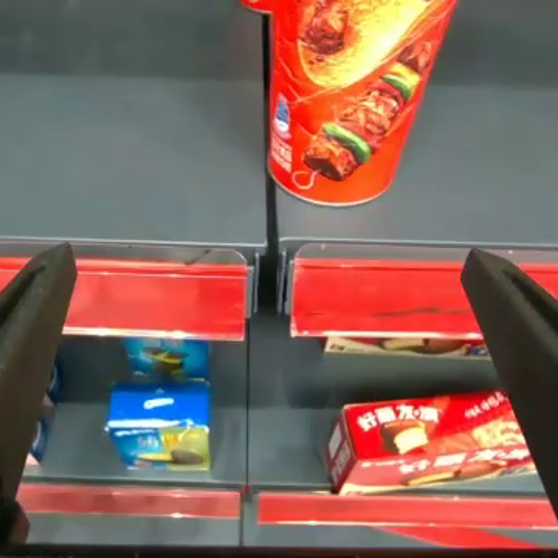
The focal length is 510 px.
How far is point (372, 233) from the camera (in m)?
0.237
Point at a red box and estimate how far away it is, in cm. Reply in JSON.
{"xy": [405, 442], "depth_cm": 48.2}
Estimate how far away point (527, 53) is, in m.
0.327
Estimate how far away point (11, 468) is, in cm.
8.5
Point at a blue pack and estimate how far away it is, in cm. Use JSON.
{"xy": [157, 427], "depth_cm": 46.9}
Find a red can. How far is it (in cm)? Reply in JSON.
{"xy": [354, 45], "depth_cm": 18.7}
